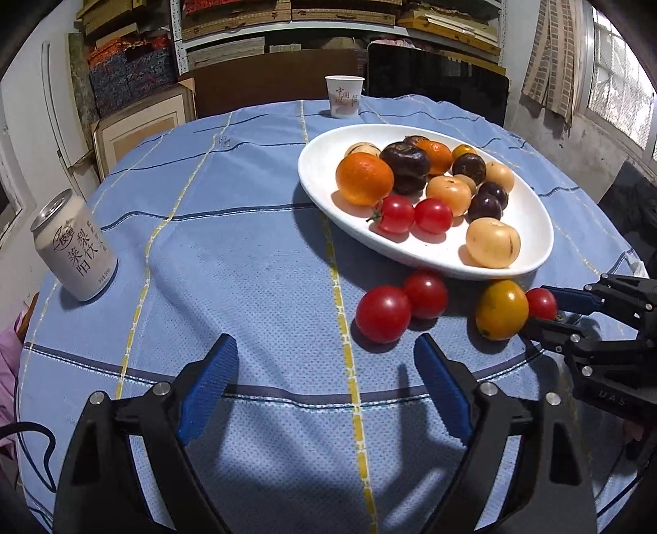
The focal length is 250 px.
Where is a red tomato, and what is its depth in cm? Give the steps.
Position in the image: (384, 308)
Endpoints: (368, 337), (400, 289)
Span in pixels = √((400 − 368)² + (337 − 289)²) = 58 px
True span ≈ 3.1 cm
Depth = focal length × true span / span in pixels = 250 × 3.1 / 58 = 13.4 cm
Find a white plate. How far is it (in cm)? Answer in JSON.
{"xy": [525, 212], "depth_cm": 20.2}
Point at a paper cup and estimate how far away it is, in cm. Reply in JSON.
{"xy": [345, 89], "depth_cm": 37.0}
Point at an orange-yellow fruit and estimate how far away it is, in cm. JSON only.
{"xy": [364, 177], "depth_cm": 18.0}
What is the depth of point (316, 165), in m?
0.222
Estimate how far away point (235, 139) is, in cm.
35.1
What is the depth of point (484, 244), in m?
0.145
